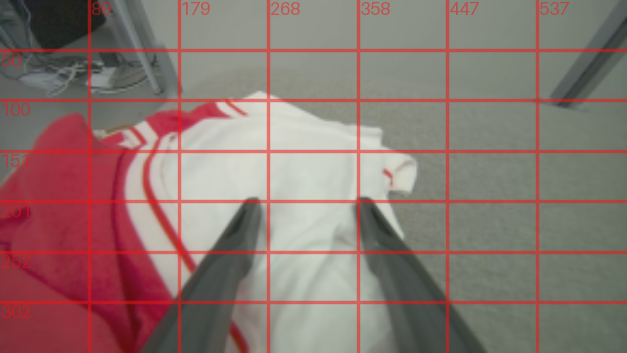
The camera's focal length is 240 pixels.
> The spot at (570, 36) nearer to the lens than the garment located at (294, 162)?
no
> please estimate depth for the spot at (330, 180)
5 in
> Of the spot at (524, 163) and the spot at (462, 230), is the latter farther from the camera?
no
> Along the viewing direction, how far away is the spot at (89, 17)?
56 in
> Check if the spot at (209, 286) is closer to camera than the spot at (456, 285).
yes
